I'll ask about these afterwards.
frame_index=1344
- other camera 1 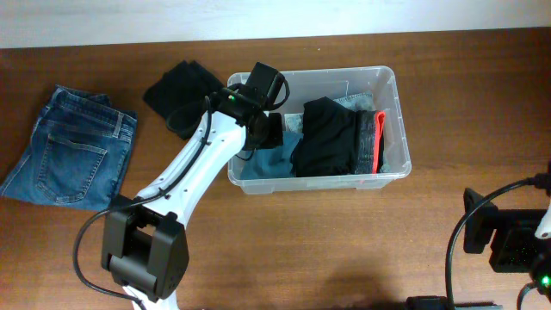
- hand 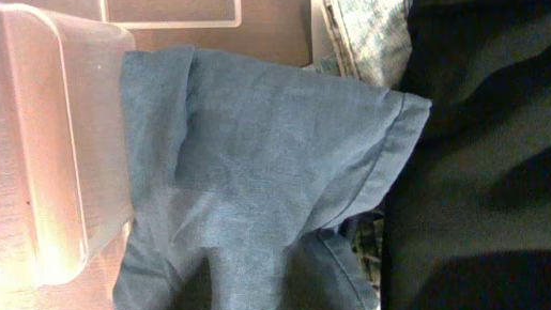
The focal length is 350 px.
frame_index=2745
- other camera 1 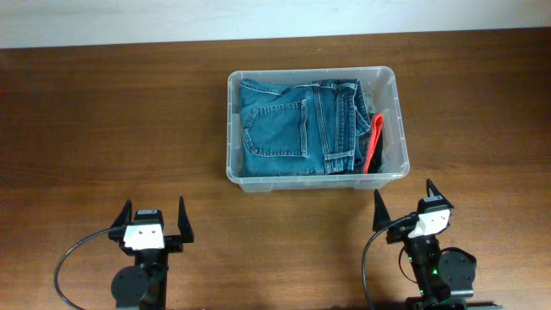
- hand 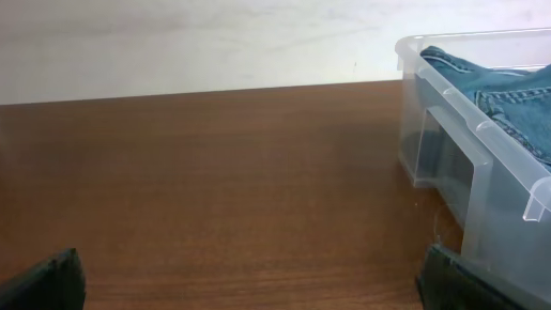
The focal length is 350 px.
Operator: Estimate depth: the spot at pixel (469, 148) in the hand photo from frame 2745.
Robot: 9.7 inches
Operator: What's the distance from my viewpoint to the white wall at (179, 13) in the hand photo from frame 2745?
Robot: 21.7 inches
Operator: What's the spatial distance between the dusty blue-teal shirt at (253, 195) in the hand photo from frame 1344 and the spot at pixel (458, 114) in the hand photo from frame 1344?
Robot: 4.1 inches
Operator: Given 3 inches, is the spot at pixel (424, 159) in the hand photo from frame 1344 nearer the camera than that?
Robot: No
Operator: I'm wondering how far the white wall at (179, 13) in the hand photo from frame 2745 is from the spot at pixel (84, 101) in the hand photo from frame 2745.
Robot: 9.7 inches
